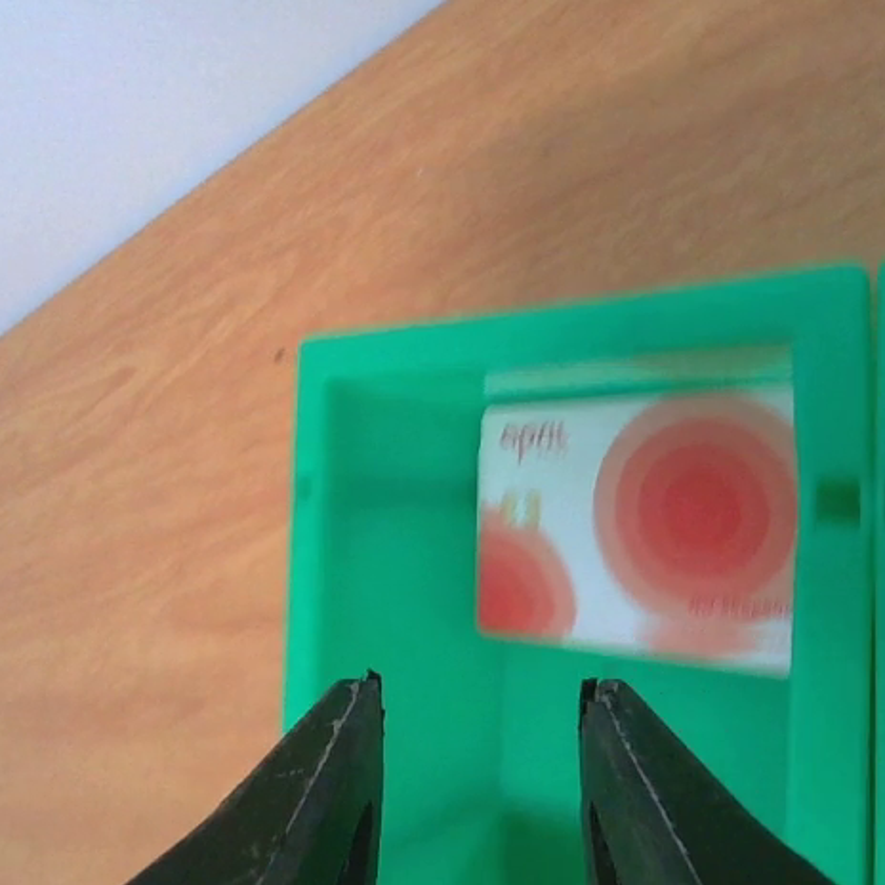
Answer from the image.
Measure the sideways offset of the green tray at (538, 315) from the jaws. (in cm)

1.0 centimetres right

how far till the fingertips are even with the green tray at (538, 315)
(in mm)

62 millimetres

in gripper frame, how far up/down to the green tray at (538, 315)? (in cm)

3.5 centimetres up

